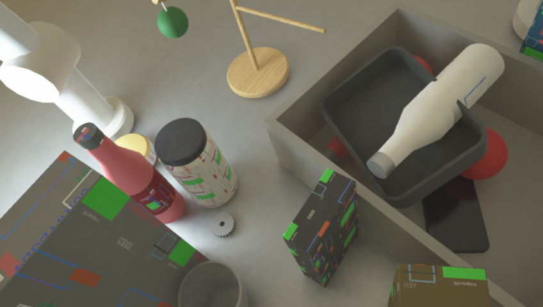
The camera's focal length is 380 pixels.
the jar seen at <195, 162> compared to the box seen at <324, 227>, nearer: the box
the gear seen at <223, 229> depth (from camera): 23.6 inches
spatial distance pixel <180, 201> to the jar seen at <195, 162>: 5.5 inches
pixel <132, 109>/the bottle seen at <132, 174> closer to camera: the bottle seen at <132, 174>
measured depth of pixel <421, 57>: 25.6 inches
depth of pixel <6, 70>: 22.4 inches
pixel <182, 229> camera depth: 24.6 inches
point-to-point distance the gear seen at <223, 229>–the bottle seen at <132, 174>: 6.6 inches
